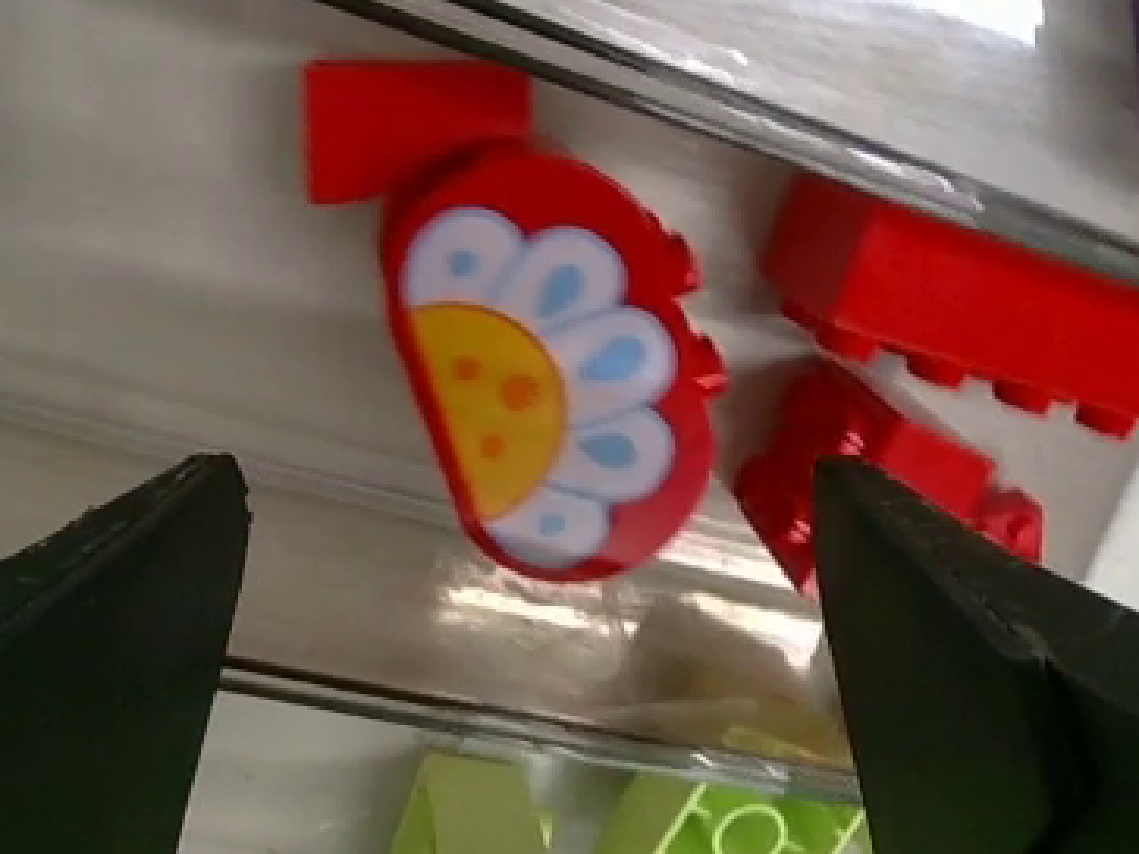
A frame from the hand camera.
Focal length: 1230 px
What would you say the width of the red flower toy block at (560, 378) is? Approx. 3.9 cm.
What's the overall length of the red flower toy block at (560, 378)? Approx. 7.9 cm.
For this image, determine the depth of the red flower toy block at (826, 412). Approx. 19.4 cm.
